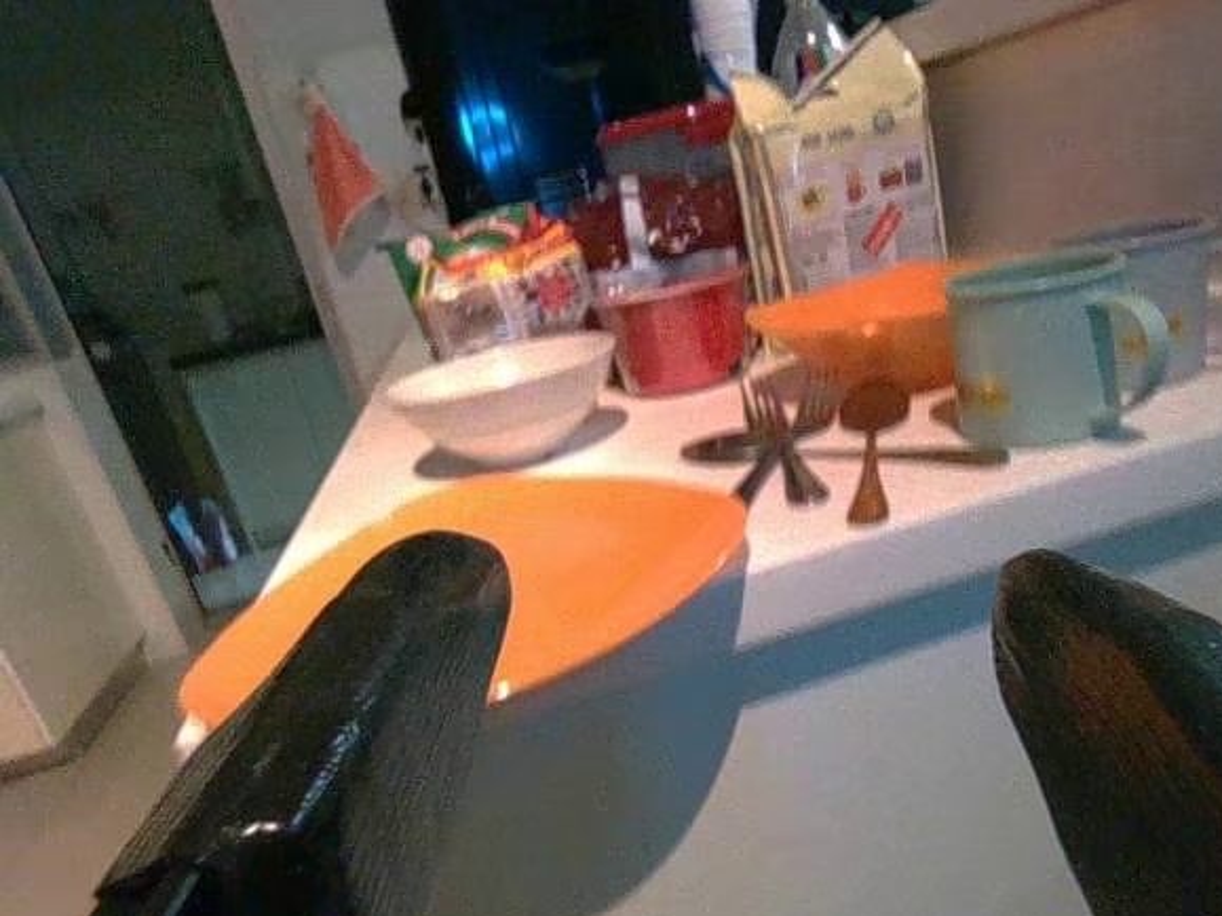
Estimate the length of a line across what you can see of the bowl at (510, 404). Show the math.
Actual span ≈ 12.3 cm
Edges: (426, 430), (607, 375)
Span in the image = √((607 − 426)² + (430 − 375)²) = 189 px
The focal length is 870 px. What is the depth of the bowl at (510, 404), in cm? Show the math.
Distance = focal length × actual span ÷ span in the image = 870 × 12.3 ÷ 189 = 56.6 cm
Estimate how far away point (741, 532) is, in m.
0.365
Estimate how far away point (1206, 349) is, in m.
0.466
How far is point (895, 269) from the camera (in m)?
0.664
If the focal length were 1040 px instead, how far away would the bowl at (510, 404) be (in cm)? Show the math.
Distance = focal length × actual span ÷ span in the image = 1040 × 12.3 ÷ 189 = 67.7 cm
